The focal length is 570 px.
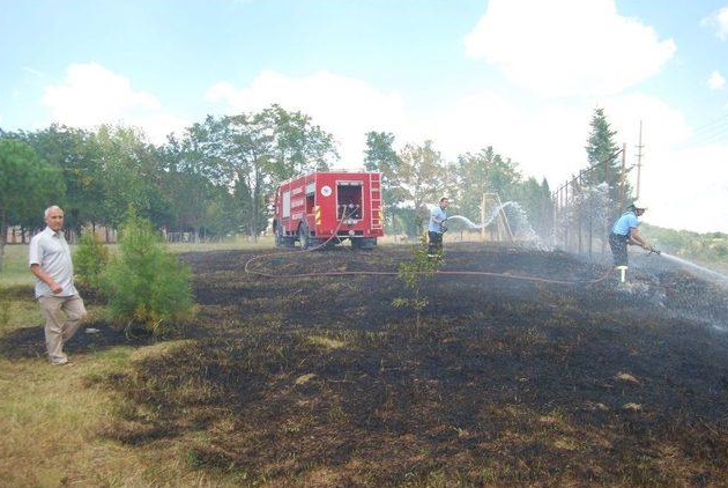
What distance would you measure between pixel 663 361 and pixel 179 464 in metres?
4.91

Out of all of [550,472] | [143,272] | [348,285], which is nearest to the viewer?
[550,472]

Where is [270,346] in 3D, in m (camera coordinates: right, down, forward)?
(-1.12, 1.23, 6.83)

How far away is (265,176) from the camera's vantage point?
52.3 m

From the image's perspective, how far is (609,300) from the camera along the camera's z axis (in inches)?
386

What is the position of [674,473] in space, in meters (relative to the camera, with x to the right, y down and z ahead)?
(1.95, 1.44, 3.58)

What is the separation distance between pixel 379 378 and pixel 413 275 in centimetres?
305

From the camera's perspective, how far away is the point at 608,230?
1720 centimetres

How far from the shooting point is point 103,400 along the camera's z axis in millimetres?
5220

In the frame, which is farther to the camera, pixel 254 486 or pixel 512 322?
pixel 512 322

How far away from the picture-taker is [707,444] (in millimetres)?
3976

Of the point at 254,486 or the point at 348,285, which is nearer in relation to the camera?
the point at 254,486

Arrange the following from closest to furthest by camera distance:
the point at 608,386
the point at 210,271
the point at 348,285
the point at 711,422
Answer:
the point at 711,422
the point at 608,386
the point at 348,285
the point at 210,271

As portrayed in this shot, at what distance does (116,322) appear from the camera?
7966mm

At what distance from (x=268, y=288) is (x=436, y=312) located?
15.0ft

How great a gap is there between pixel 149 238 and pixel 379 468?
531 cm

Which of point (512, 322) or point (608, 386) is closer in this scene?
point (608, 386)

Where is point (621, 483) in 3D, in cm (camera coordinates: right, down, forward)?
(156, 145, 345)

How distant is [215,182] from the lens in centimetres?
5399

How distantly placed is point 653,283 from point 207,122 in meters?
48.5

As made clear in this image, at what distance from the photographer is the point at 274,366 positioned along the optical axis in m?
6.09

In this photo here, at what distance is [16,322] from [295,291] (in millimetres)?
4673

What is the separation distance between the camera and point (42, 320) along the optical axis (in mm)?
8884
